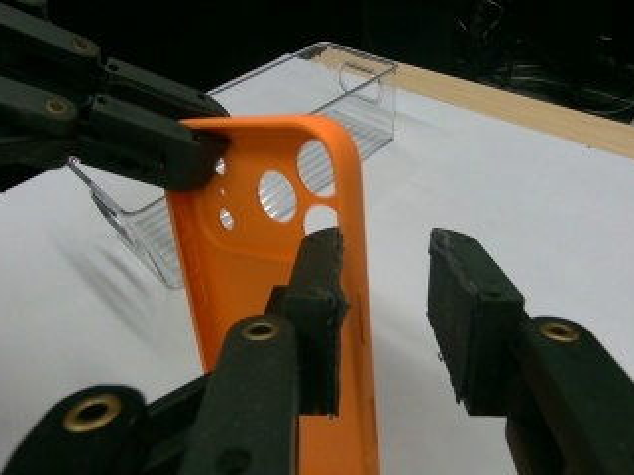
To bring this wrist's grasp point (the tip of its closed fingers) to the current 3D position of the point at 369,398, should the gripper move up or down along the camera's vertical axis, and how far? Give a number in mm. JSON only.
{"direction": "down", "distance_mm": 45}

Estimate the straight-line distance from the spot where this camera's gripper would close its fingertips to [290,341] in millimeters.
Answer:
50

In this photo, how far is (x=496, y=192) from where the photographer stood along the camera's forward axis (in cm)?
34.5

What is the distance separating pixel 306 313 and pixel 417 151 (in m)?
0.353

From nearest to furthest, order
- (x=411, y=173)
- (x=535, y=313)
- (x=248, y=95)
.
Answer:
(x=535, y=313), (x=411, y=173), (x=248, y=95)

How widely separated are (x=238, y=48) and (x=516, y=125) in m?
1.061

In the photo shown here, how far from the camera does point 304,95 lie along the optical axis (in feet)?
1.644

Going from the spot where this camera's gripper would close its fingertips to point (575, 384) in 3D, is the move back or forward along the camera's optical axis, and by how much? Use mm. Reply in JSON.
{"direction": "back", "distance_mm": 57}

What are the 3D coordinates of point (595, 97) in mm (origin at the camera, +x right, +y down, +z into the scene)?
(1074, -540, 1573)

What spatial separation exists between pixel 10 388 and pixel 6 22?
0.231m

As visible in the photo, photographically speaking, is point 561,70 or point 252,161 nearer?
point 252,161

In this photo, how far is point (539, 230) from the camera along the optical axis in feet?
1.014

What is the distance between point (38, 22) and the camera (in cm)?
13.5

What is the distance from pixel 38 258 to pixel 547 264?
1.259 feet

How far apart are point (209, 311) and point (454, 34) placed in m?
1.619

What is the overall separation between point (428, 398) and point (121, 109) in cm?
20.1

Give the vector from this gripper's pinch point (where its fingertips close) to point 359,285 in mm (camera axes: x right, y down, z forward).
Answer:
(-5, 8, 13)

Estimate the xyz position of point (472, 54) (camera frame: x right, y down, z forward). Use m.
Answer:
(0.640, -0.754, 1.718)

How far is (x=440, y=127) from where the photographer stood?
423 mm

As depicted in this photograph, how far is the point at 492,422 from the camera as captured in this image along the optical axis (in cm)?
21.8

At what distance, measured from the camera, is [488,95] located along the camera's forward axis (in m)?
0.495

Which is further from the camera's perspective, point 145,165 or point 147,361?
point 147,361

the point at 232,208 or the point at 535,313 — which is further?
the point at 535,313

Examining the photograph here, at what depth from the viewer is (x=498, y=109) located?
47.1 centimetres

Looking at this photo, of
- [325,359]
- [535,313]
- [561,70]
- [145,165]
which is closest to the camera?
[325,359]

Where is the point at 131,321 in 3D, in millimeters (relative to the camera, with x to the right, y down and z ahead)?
(-123, 56, 298)

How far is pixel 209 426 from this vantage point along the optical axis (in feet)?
0.166
